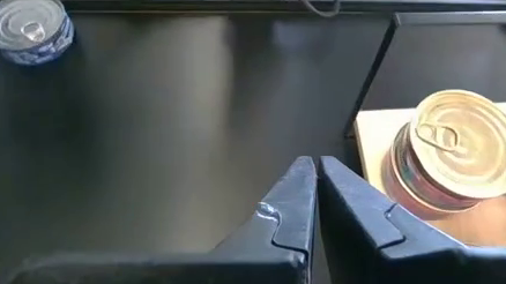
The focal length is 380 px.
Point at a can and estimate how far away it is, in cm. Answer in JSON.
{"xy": [28, 29], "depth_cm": 42.1}
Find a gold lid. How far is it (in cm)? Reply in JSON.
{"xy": [464, 133], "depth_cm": 28.4}
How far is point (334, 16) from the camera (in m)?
0.507
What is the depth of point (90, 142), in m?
0.396
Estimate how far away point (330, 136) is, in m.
0.420
